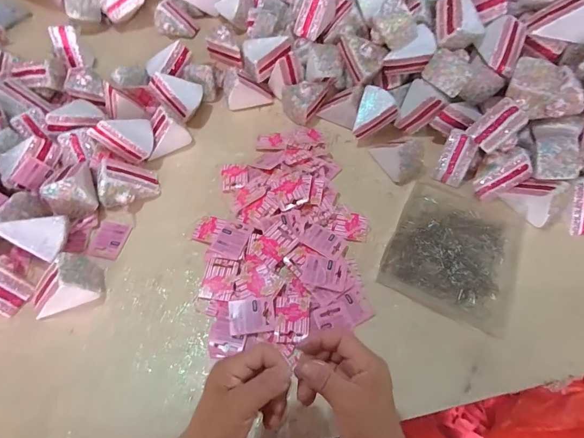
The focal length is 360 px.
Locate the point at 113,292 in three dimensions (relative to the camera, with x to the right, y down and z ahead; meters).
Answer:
(-0.255, 0.106, 0.523)

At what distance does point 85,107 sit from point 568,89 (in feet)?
2.578

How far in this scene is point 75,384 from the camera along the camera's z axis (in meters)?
0.468

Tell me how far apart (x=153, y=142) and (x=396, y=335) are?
0.498 meters

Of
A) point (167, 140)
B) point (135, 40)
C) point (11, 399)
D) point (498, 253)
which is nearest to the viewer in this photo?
point (11, 399)

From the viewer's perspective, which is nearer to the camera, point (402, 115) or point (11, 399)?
point (11, 399)

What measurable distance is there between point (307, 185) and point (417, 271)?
8.31 inches

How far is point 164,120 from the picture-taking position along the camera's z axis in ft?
2.060

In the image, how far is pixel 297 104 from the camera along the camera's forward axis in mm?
665

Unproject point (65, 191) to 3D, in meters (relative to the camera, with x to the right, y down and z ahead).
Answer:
(-0.328, -0.040, 0.530)

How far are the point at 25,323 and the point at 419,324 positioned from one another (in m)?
0.548

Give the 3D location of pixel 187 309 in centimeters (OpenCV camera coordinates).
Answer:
(-14.7, 12.7, 50.9)

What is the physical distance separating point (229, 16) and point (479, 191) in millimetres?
666

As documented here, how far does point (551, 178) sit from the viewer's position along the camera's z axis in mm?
566

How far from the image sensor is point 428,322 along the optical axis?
50.3cm

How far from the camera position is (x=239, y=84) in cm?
68.3

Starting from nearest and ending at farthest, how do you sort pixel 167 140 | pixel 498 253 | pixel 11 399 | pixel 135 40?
pixel 11 399 → pixel 498 253 → pixel 167 140 → pixel 135 40

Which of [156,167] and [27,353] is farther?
[156,167]

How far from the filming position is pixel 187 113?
662 mm

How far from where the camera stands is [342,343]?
322 mm

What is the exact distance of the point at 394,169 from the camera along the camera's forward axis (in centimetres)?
60.3

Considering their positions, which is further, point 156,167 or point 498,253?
point 156,167

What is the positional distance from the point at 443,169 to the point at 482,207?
0.091 metres
